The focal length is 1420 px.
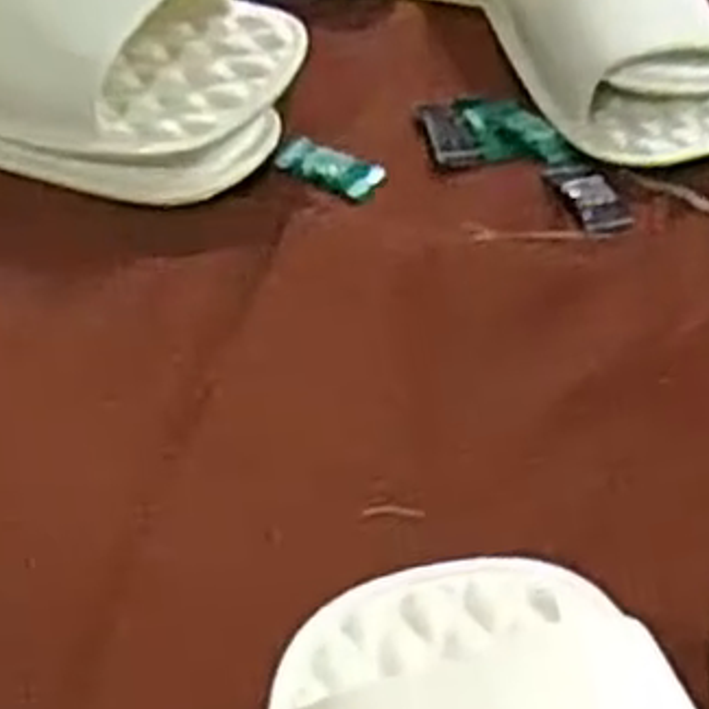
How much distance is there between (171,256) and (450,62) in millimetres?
193

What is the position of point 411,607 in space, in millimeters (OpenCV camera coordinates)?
(16, 73, 408)

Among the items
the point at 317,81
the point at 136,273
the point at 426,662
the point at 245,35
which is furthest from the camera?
the point at 317,81

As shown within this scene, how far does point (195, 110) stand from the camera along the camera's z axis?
56.1 cm

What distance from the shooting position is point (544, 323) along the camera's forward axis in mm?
528

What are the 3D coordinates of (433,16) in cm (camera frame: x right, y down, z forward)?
(3.8, -16.1, 69.3)

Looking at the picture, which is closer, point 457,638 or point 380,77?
point 457,638

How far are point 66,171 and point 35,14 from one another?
5.9 cm

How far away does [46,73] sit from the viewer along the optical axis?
0.552 metres

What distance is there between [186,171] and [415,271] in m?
0.097

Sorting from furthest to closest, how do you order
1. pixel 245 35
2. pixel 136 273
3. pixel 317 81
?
pixel 317 81
pixel 245 35
pixel 136 273

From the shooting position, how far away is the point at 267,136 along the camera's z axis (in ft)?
1.898

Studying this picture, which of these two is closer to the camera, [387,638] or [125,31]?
[387,638]

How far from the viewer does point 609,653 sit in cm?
38.4

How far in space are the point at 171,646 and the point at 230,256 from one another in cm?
17.1

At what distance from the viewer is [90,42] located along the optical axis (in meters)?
0.549

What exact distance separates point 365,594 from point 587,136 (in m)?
0.264

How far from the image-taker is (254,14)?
1.951 ft

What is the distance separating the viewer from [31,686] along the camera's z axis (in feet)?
1.337

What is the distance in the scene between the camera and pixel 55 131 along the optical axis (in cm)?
55.9

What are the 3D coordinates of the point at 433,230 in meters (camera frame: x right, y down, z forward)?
(0.031, -0.048, 0.558)

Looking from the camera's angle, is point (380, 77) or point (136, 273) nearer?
point (136, 273)

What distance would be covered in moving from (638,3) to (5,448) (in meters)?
0.337
